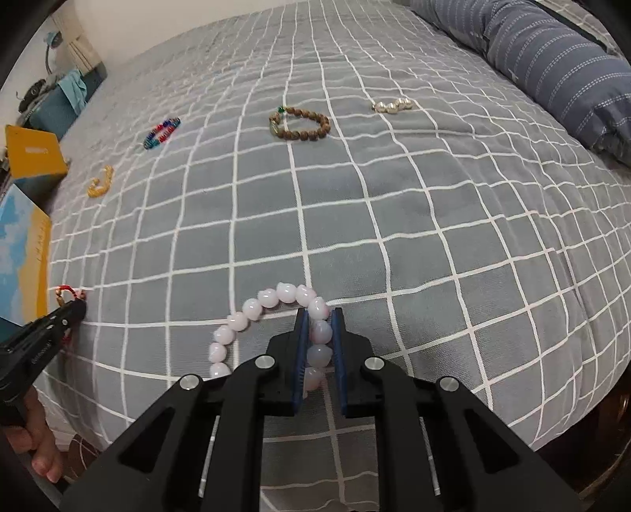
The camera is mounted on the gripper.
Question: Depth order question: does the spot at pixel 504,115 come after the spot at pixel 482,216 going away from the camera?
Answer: yep

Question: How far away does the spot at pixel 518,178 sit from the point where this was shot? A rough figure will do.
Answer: approx. 17 centimetres

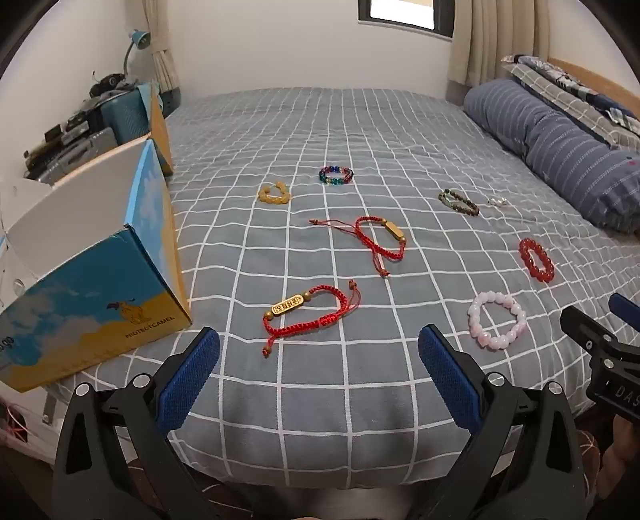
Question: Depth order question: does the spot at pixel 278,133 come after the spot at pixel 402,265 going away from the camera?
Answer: yep

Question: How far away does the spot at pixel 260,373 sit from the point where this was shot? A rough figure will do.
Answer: approx. 17 centimetres

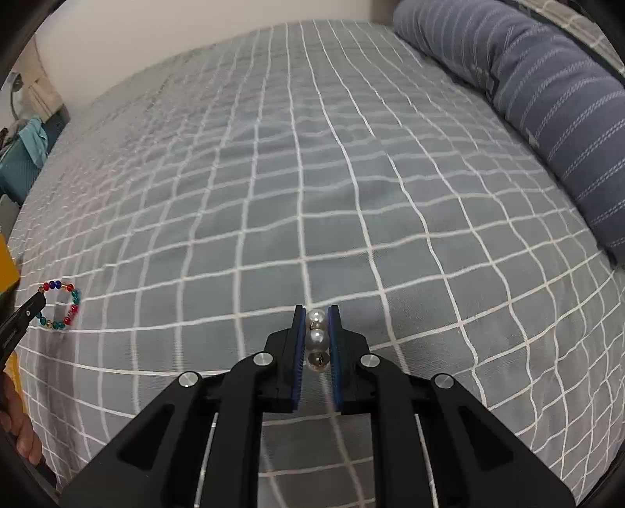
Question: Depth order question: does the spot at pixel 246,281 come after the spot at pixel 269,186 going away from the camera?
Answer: nope

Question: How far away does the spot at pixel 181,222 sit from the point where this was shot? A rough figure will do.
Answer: approx. 21 centimetres

